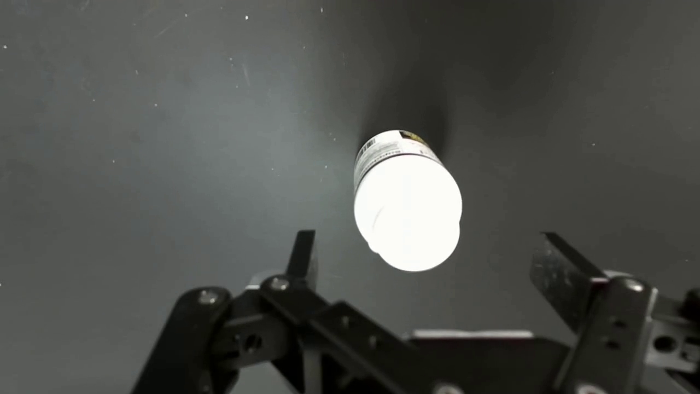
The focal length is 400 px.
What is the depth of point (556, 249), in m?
0.140
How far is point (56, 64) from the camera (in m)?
0.252
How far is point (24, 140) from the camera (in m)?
0.270
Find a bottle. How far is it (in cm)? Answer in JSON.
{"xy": [407, 190], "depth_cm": 18.6}
